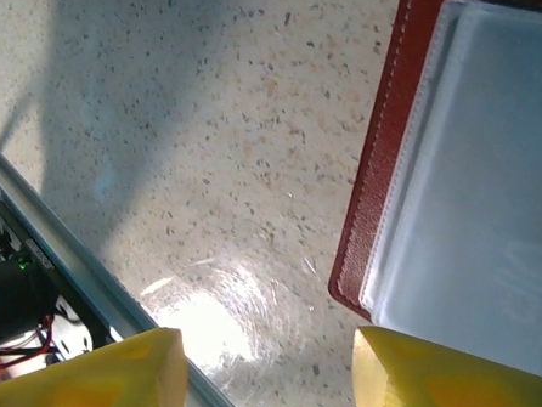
Pixel (362, 108) lies at roughly 14 cm from the camera.
Pixel (190, 238) and pixel (10, 292) are 22 cm apart.
The depth of pixel (462, 27) is 11 cm.
The estimated depth of pixel (10, 292) from the camera is 37 cm.
The image puts pixel (314, 11) at a depth of 15 cm.
